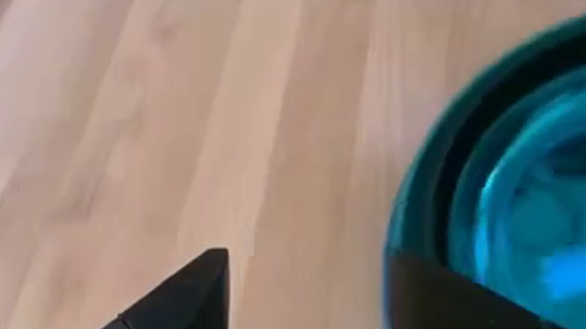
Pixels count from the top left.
| farther item, the spot at x=321, y=173 vs the spot at x=324, y=0 | The spot at x=324, y=0. |
| range to the spot at x=249, y=145 | 32.8 cm. |
| sensor-to-spot at x=319, y=101 distance | 33.1 cm. |
| which nearer the spot at x=472, y=166 or the spot at x=326, y=41 | The spot at x=472, y=166. |
